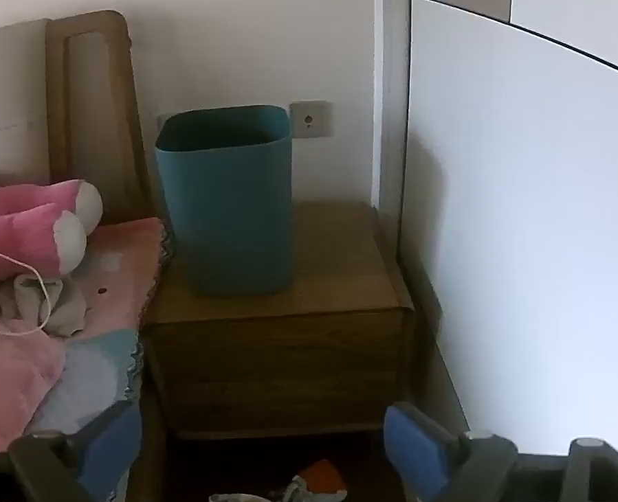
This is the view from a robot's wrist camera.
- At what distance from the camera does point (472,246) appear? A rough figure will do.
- Approximately 74 centimetres.
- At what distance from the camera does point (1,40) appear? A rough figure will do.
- Approximately 79 centimetres.
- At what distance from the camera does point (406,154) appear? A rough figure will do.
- Approximately 104 centimetres.
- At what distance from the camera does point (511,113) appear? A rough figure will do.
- Approximately 58 centimetres.
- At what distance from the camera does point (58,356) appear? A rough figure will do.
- Approximately 69 centimetres.
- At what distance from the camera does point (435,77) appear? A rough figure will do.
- Approximately 83 centimetres.
